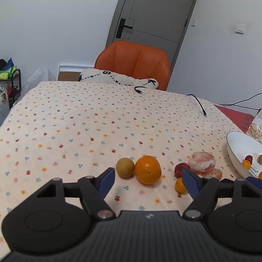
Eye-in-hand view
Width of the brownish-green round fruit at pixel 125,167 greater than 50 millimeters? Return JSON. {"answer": false}
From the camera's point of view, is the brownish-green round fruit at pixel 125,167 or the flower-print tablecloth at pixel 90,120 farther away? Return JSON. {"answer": "flower-print tablecloth"}
